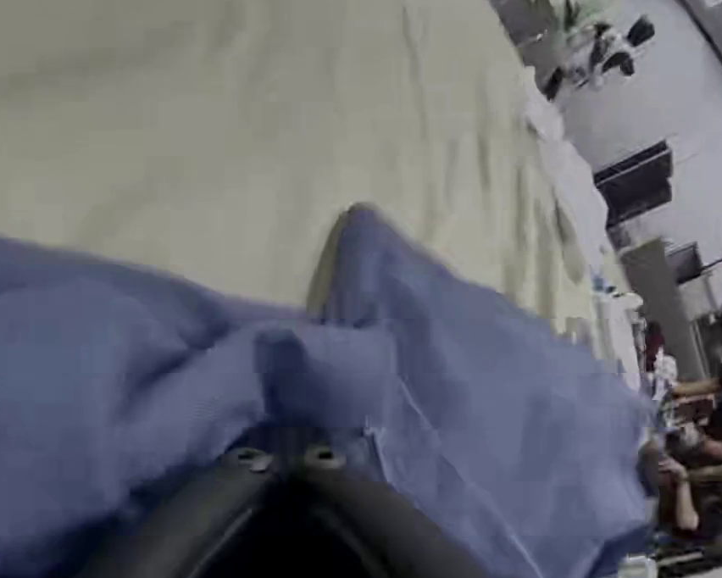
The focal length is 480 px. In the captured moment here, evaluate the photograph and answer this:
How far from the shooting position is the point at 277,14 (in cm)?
18.4

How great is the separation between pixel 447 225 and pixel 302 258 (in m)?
0.133

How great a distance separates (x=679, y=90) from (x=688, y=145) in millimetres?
630

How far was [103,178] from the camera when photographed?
101 mm

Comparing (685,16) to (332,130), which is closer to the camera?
(332,130)

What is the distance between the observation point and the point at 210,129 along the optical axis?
0.135m

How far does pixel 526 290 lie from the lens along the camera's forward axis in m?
0.360

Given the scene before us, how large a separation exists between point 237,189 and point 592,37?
4.417 metres

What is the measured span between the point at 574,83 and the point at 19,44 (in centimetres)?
453.5

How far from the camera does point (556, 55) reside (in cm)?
389.9

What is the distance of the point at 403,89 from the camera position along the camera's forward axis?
27.8cm

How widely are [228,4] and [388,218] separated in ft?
0.371

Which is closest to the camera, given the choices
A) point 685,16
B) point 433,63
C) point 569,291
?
point 433,63

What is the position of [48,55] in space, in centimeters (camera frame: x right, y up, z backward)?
(-7.6, 5.6, -9.1)

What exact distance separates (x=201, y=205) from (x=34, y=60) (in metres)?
0.060

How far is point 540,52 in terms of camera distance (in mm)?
4153

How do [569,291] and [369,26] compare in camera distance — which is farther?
[569,291]

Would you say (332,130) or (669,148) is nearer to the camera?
(332,130)

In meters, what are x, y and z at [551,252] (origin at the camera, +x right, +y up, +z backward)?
(0.188, 0.031, -0.456)

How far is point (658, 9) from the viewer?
4.437 meters

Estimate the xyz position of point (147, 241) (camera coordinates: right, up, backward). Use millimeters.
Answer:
(-52, 11, -109)

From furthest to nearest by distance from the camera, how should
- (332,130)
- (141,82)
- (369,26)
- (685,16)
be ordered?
(685,16) > (369,26) > (332,130) > (141,82)

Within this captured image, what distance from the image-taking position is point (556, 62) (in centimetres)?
390.5
